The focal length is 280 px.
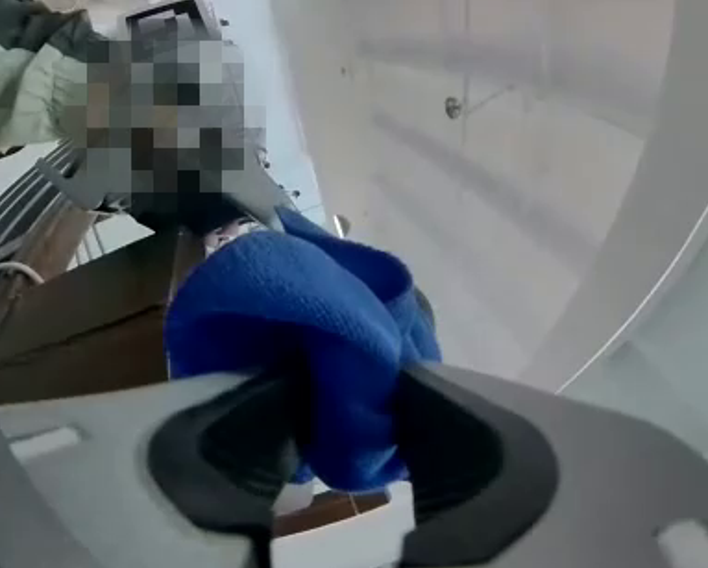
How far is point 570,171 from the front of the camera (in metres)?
1.72

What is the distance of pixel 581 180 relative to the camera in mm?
1686

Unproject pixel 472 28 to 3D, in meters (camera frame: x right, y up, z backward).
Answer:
(1.072, 2.185, -1.677)

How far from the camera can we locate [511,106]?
184.2cm

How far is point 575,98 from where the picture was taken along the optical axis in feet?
4.56

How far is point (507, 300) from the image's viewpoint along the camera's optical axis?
2925 millimetres

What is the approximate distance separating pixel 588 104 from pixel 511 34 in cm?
85.7

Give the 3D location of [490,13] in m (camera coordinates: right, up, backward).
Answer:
(1.170, 2.167, -1.471)

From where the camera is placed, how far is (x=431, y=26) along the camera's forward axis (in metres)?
1.97

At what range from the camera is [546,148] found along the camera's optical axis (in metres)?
1.80

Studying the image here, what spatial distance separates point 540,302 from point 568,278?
439 millimetres

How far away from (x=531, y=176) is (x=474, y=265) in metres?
1.30

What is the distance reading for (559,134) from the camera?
1644 mm

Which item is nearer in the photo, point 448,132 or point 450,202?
point 448,132

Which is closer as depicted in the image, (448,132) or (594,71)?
(594,71)

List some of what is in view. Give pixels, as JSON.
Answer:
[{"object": "cloth", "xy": [300, 313]}]

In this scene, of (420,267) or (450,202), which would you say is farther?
(420,267)

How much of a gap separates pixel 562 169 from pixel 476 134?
2.945 feet
